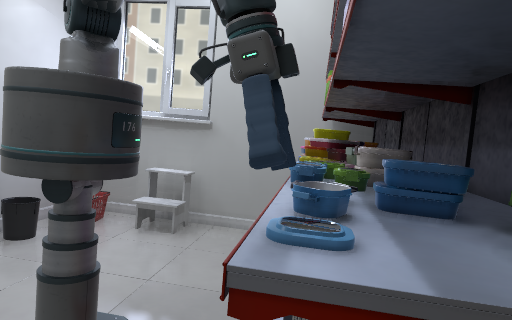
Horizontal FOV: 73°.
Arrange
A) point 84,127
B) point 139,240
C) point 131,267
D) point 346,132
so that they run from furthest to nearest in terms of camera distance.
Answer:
point 139,240
point 131,267
point 346,132
point 84,127

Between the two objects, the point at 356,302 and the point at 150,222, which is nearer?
the point at 356,302

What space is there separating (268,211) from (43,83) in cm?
63.4

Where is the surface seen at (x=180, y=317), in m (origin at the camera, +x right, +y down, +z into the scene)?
(-0.353, 0.736, 1.611)

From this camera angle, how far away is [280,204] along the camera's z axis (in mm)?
579

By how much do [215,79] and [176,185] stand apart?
1.07 m

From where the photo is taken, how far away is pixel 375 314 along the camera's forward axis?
276 mm

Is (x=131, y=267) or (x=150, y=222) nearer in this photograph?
(x=131, y=267)

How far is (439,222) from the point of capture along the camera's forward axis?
21.41 inches

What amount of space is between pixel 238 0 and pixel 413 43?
1.457ft

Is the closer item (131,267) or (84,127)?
(84,127)

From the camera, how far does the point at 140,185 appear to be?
3388mm

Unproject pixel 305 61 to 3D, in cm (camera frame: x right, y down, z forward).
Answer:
(43.9, -87.3, 305.7)

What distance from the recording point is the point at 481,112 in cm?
102.0

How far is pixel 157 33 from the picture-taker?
201.65 inches

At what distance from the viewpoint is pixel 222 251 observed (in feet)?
8.42

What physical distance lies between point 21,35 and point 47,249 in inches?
94.04

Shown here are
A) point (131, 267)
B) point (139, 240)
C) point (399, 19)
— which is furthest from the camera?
point (139, 240)

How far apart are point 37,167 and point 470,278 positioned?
0.87 metres

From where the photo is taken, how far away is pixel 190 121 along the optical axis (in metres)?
3.20

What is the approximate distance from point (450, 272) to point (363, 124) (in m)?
2.66

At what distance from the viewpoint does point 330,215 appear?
0.50 meters

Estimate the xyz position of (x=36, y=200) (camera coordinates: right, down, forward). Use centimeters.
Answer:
(-165.2, 30.5, 259.5)
